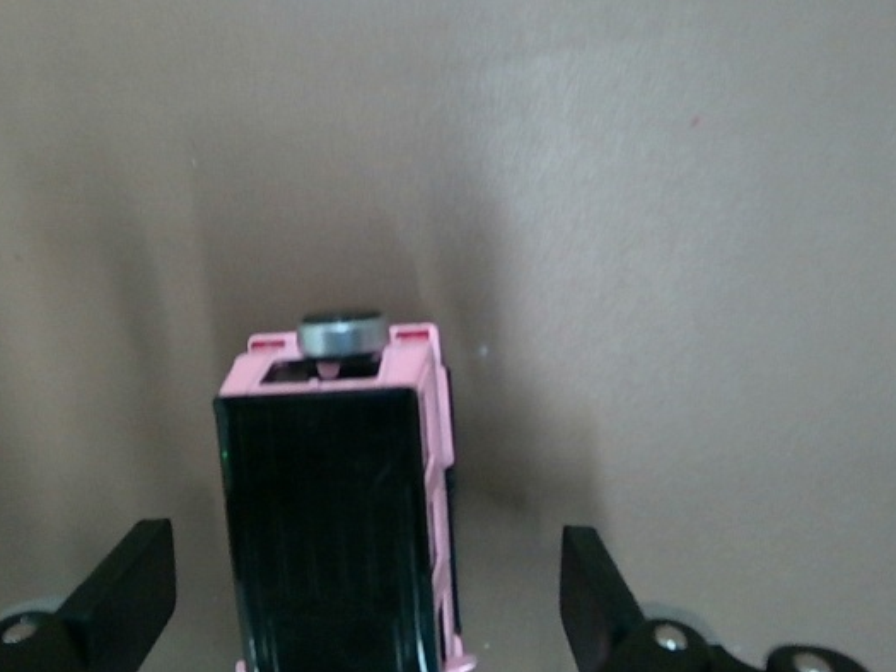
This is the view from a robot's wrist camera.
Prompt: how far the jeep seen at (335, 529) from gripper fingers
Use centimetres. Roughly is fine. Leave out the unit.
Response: 3

